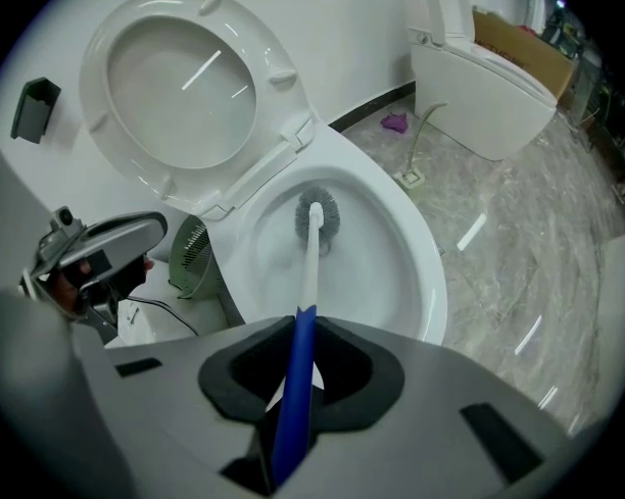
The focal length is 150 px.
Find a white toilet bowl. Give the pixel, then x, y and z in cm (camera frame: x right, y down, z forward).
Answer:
(420, 263), at (14.9, 2.0, 19.1)

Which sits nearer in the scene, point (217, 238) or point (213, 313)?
point (217, 238)

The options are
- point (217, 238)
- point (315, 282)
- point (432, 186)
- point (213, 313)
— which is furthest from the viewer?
point (213, 313)

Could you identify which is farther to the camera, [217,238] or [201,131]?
[217,238]

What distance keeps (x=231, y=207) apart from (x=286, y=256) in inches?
8.05

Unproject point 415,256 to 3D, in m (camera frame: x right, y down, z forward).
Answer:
(0.144, 0.011, 0.196)

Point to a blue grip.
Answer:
(295, 396)

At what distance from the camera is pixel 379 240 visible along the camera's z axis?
323mm

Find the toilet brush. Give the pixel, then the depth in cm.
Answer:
(315, 217), 24.2 cm

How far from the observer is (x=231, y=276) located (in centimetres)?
28.5

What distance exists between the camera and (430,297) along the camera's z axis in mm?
176

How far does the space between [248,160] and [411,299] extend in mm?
388

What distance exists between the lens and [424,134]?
612 millimetres

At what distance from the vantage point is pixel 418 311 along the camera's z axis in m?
0.187

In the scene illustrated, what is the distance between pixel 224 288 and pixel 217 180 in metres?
0.476

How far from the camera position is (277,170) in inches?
11.72

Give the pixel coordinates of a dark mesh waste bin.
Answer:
(190,255)

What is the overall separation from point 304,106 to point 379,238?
308 mm

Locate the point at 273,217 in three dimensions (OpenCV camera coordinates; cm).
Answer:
(-10.7, -8.7, 40.8)

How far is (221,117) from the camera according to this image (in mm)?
211

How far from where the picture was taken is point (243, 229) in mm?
313
